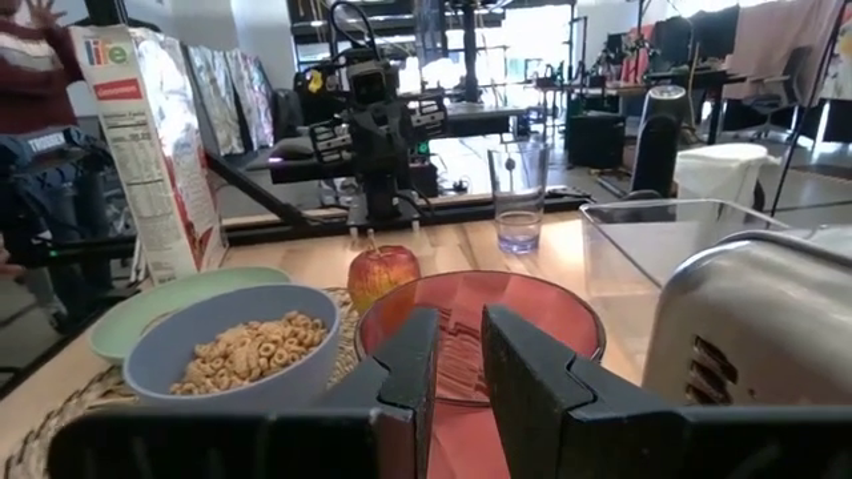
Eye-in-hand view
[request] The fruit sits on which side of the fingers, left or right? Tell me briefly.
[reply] Should be left.
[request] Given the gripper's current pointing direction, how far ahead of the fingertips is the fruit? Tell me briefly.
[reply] The fruit: 0.271 m.
